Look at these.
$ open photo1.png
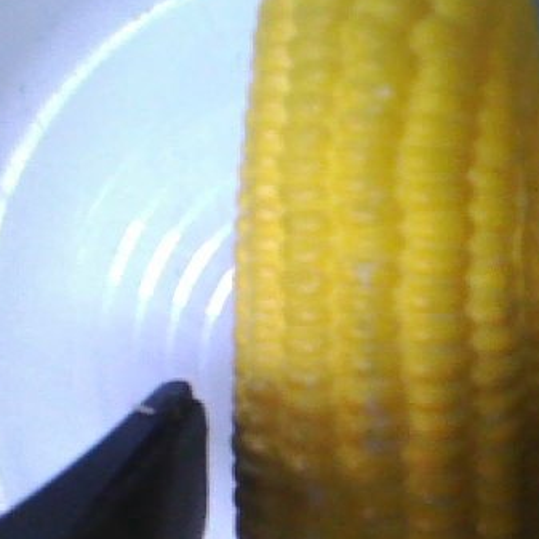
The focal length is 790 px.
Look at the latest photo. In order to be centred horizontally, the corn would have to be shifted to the left.
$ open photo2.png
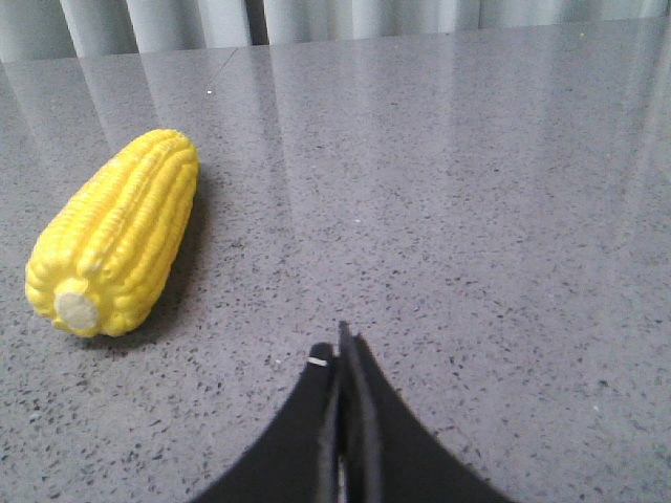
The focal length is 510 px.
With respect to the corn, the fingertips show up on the right side of the frame.
